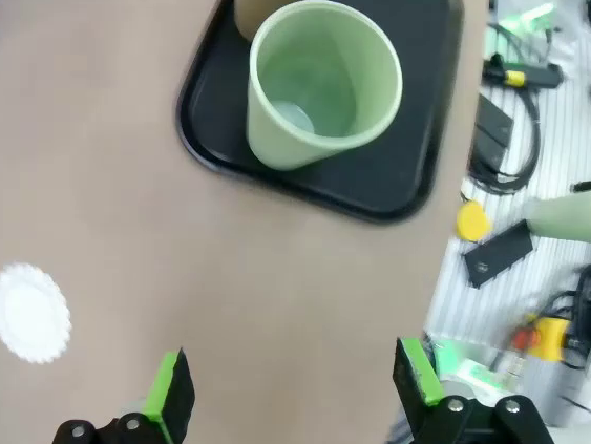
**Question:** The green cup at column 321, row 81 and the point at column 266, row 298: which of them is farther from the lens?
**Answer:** The point at column 266, row 298

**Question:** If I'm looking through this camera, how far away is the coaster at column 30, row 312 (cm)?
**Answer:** 28.4 cm

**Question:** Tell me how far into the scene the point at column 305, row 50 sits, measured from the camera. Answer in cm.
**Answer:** 24.1 cm

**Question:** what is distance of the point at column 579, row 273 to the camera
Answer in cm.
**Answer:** 61.5 cm

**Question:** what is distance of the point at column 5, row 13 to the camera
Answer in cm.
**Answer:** 27.4 cm

